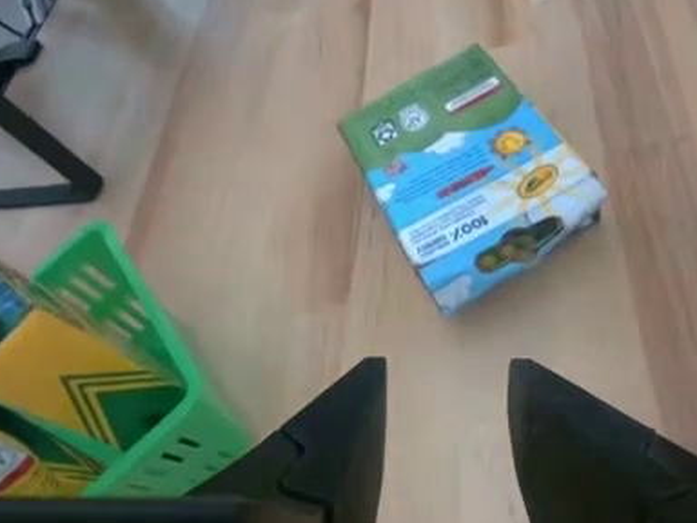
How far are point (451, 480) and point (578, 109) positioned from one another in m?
0.167

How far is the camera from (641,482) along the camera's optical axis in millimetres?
59

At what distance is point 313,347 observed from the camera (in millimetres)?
243

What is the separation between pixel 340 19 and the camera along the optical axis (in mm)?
370

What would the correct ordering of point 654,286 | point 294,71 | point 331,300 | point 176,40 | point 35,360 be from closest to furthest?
point 35,360, point 654,286, point 331,300, point 294,71, point 176,40

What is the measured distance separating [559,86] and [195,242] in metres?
0.195

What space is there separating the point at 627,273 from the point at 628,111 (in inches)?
3.16

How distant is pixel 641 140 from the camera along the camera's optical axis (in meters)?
0.230

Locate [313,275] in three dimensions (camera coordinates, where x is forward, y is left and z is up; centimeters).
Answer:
(26.4, 1.5, -0.6)

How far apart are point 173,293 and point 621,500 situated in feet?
0.863

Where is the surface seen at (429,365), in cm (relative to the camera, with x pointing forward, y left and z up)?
(21.6, -3.0, -3.9)

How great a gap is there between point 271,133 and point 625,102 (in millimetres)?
185

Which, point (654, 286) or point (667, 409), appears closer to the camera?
point (667, 409)

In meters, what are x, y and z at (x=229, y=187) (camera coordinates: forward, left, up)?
(0.323, 0.063, 0.039)

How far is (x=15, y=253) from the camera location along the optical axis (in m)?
0.376

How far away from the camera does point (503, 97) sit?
237 millimetres

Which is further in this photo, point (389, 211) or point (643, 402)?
point (389, 211)

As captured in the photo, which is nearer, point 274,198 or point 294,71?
point 274,198

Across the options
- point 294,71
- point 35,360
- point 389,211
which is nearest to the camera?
point 35,360

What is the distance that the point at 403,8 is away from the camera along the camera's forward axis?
35.0 cm

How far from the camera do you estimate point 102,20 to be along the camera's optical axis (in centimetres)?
51.9

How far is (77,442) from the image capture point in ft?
0.617

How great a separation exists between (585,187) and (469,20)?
0.160 m
